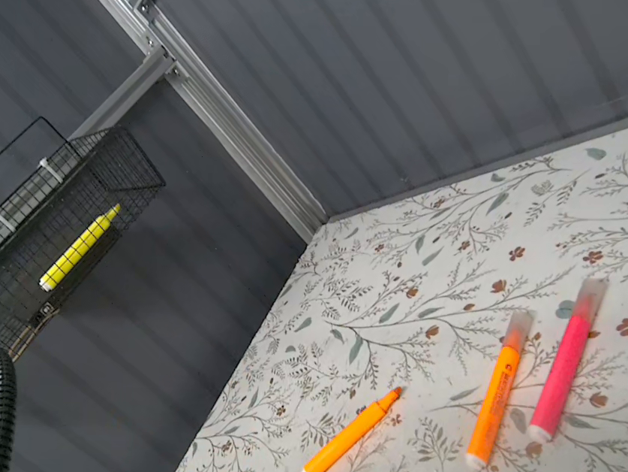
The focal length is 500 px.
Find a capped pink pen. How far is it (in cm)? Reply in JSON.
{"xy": [561, 372], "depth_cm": 36.5}
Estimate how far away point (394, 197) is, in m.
0.778
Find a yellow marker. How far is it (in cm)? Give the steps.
Pixel: (79, 248)
Opposite edges: (42, 288), (118, 205)
Apparent span = √((118 - 42)² + (288 - 205)²) = 113 px
True span ≈ 12.0 cm
Distance from the camera = focal length × true span / apparent span = 500 × 12.0 / 113 = 53.1 cm
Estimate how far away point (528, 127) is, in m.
0.609
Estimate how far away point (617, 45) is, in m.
0.500
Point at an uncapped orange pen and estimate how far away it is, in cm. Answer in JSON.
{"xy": [351, 434], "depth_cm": 47.9}
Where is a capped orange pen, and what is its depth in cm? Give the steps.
Pixel: (494, 407)
Opposite edges: (474, 466), (525, 311)
Apparent span = √((525 - 474)² + (466 - 311)²) = 163 px
True span ≈ 13.2 cm
Distance from the camera = focal length × true span / apparent span = 500 × 13.2 / 163 = 40.5 cm
